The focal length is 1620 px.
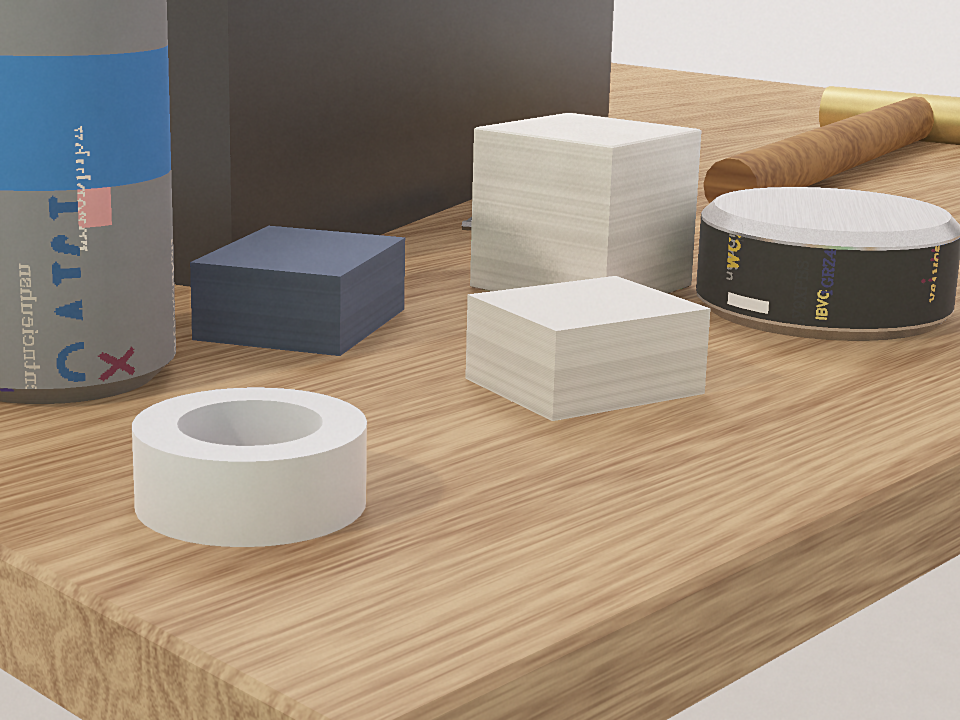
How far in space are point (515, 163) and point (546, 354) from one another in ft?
0.44

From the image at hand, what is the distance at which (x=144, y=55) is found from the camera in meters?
0.42

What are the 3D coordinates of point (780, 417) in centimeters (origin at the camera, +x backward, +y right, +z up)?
(-43.4, 8.0, -1.5)

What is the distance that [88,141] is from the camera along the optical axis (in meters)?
0.41

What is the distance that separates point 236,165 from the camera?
54.1 cm

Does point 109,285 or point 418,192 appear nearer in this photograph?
point 109,285

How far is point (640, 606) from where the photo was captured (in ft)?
1.04

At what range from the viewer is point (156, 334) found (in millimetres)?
438

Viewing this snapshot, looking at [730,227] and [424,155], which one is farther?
[424,155]

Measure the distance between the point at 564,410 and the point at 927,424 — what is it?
0.10m

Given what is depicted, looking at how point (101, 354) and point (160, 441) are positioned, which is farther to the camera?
point (101, 354)

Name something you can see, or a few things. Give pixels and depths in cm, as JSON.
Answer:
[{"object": "block", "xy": [586, 346], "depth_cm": 42.6}]

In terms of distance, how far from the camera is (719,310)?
0.53m

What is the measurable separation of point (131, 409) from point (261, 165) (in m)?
0.15

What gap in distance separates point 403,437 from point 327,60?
0.728ft

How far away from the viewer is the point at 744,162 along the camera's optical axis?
2.271 feet

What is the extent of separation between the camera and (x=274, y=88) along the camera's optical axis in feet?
1.83

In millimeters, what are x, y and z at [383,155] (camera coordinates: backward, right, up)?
(-639, -38, 80)
